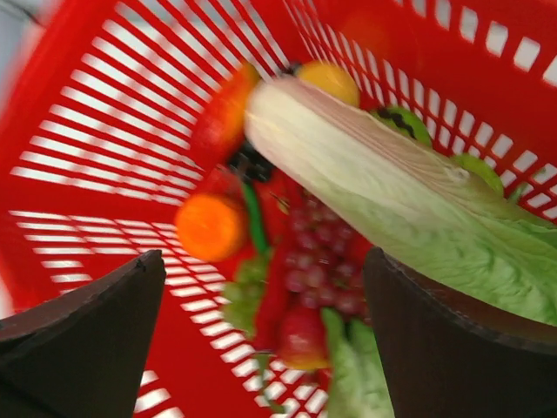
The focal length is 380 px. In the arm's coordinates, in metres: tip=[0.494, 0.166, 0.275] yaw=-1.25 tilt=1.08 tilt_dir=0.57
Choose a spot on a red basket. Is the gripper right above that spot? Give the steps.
Red basket: at (510, 70)
Spot straight below the gripper: (348, 256)
Offset right in the picture ~ 0.105 m
Offset up in the picture ~ 0.091 m
Picture right, in the arm's axes = (cos(yaw), sin(yaw)) = (cos(-1.25), sin(-1.25)) = (0.315, -0.949)
Picture up, in the arm's axes = (-sin(yaw), cos(yaw)) = (0.949, 0.315)
Move = offset right * picture right + offset up * picture up = 0.105 * (0.315, -0.949) + 0.091 * (0.949, 0.315) = (0.119, -0.071) m
Goal = tip + move = (0.494, 0.166) + (0.119, -0.071) = (0.613, 0.095) m
Length of the move = sqrt(0.119**2 + (-0.071)**2) = 0.139 m
Lined up (within 0.02 m)? 0.139 >= 0.02, so no
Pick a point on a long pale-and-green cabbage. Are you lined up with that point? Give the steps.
Long pale-and-green cabbage: at (423, 208)
Spot straight below the gripper: (348, 256)
Offset right in the picture ~ 0.060 m
Offset up in the picture ~ 0.028 m
Picture right, in the arm's axes = (cos(yaw), sin(yaw)) = (cos(-1.25), sin(-1.25)) = (0.315, -0.949)
Picture up, in the arm's axes = (-sin(yaw), cos(yaw)) = (0.949, 0.315)
Move = offset right * picture right + offset up * picture up = 0.060 * (0.315, -0.949) + 0.028 * (0.949, 0.315) = (0.045, -0.048) m
Goal = tip + move = (0.494, 0.166) + (0.045, -0.048) = (0.539, 0.118) m
Length of the move = sqrt(0.045**2 + (-0.048)**2) = 0.066 m
Lined up (within 0.02 m)? 0.066 >= 0.02, so no
